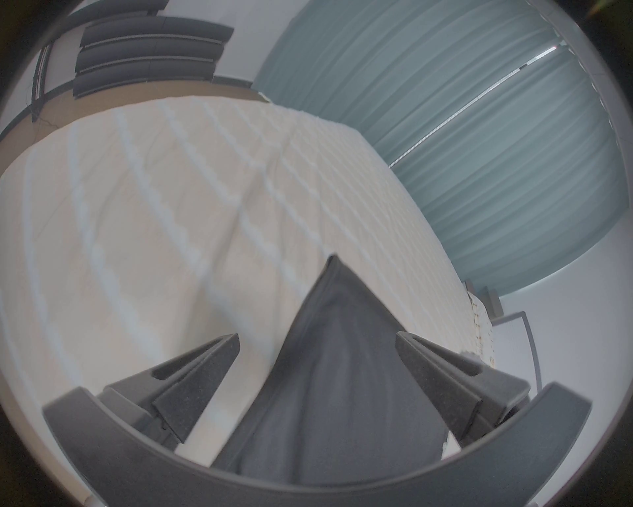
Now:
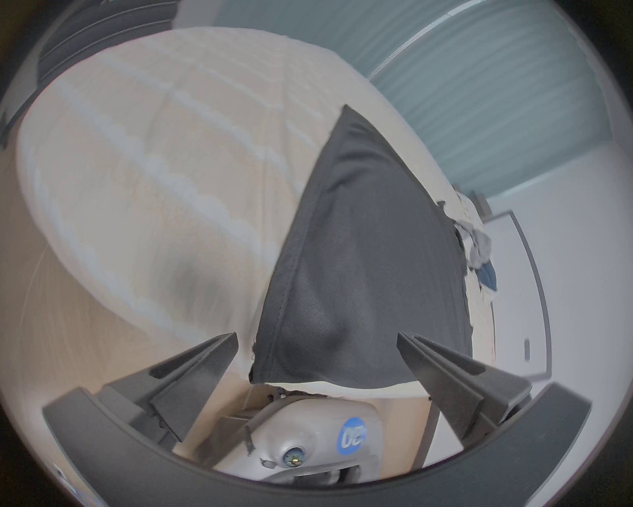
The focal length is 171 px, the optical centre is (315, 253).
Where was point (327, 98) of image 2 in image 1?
[305, 263]
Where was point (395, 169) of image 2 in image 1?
[383, 374]
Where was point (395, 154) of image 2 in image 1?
[396, 331]
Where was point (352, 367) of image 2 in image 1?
out of view
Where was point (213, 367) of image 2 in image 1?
on the gripper
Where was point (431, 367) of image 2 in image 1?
on the gripper
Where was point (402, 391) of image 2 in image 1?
out of view
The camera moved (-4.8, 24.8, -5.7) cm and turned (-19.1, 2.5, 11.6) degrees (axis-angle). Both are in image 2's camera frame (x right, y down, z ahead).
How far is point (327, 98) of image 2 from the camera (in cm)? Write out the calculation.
Same point in image 1: (305, 263)
Lens distortion: too large to triangulate
Depth by eye ~ 26.3 cm
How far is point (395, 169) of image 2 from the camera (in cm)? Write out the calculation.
Same point in image 1: (383, 374)
Lens distortion: too large to triangulate
Depth by eye ~ 30.9 cm
